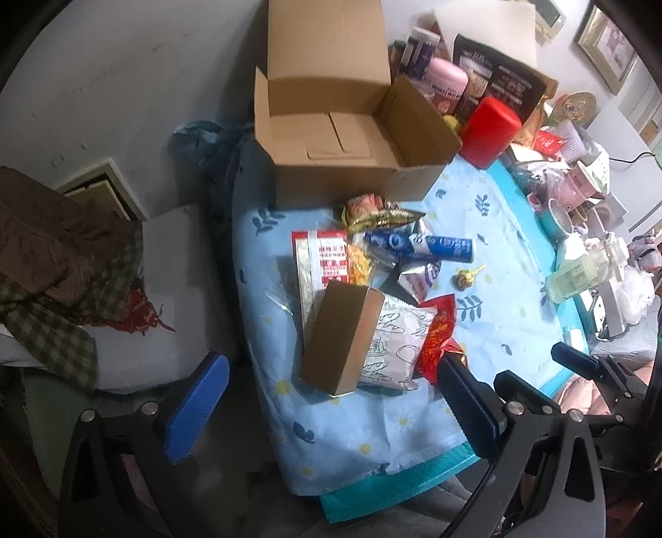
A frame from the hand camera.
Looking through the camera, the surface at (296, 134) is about 38.5 cm away.
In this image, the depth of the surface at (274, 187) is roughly 28.6 cm.
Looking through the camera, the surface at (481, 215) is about 38.6 cm away.
